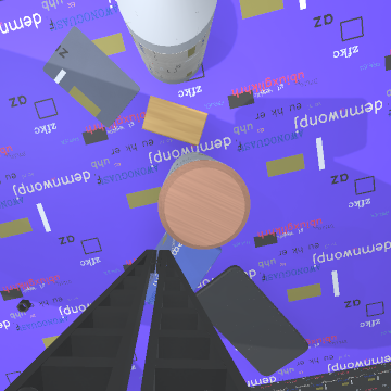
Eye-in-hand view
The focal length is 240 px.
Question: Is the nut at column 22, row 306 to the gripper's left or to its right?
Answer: left

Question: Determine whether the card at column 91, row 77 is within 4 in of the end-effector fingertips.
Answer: no

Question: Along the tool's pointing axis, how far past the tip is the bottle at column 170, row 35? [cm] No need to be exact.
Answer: approx. 3 cm

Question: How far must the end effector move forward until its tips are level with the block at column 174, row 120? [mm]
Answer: approx. 90 mm

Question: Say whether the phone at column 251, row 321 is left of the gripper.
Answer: no

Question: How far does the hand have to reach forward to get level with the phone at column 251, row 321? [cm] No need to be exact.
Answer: approx. 13 cm

